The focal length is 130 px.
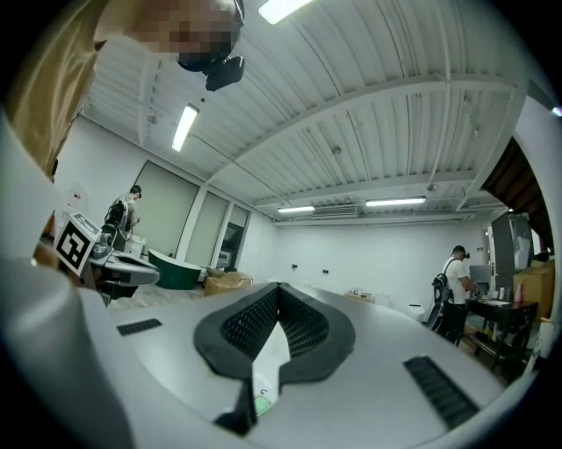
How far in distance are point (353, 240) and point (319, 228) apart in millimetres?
1191

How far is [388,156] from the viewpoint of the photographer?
1610 mm

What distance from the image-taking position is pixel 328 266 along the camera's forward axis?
3682 mm

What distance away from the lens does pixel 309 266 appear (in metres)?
4.07

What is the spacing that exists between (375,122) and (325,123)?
0.65 m

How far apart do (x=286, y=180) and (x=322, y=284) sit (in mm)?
3079

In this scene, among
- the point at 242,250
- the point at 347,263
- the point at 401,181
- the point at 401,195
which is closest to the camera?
the point at 401,181

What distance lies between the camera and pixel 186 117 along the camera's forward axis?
121.3 cm

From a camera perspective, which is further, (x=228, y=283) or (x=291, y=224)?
(x=291, y=224)

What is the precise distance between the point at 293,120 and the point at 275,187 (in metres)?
1.93

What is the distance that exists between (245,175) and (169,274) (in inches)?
107.46

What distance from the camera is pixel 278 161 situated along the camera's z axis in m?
2.39

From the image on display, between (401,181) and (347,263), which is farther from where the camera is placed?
(347,263)

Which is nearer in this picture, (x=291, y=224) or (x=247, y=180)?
(x=247, y=180)

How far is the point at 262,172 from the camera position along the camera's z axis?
2.79 meters

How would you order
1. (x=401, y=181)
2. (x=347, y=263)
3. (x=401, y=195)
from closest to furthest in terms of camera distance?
(x=401, y=181), (x=401, y=195), (x=347, y=263)

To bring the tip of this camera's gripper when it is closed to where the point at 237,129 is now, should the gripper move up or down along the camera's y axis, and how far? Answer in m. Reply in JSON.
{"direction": "up", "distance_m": 1.488}

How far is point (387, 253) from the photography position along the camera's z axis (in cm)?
280.6

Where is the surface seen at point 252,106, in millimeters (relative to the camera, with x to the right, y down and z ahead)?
(-381, -1491, 1393)

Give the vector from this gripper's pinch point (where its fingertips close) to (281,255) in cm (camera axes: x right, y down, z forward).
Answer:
(-0.1, 127.7, 479.5)

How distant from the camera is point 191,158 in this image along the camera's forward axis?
260.8cm

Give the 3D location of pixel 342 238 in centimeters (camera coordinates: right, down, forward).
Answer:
(182.0, 55.0, 371.3)

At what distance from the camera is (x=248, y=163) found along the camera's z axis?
2.59m

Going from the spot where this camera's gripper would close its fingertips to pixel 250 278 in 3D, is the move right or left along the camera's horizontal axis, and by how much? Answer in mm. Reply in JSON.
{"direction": "left", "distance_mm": 665}

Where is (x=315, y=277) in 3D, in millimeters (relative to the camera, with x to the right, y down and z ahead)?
(1039, 1747, 3795)

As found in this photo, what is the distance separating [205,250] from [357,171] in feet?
13.75

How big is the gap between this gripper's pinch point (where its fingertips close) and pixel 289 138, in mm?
2171
